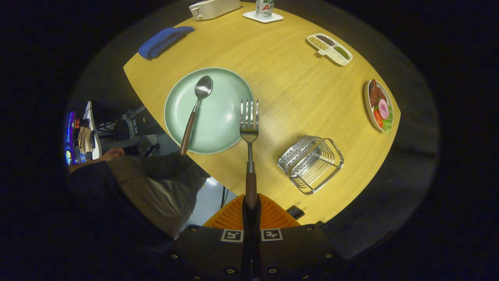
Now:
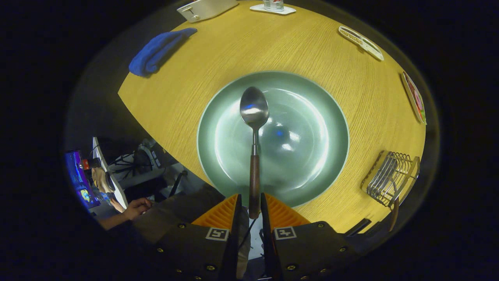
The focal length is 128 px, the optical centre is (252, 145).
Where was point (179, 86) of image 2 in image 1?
[169, 70]
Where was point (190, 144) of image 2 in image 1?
[163, 107]
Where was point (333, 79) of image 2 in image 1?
[266, 76]
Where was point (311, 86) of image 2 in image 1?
[240, 79]
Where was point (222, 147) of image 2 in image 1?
[179, 110]
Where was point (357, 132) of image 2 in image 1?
[274, 114]
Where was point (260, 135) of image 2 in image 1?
[202, 105]
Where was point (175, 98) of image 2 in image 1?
[164, 78]
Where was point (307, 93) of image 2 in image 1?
[237, 83]
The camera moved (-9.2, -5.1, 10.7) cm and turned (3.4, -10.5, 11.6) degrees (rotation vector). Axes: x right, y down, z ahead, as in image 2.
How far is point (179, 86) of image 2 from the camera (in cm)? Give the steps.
Same point in image 1: (169, 70)
Lens distortion: too large to triangulate
Depth ≈ 18.9 cm
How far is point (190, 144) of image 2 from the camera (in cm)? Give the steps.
Same point in image 1: (163, 107)
Lens distortion: too large to triangulate
Depth ≈ 19.9 cm
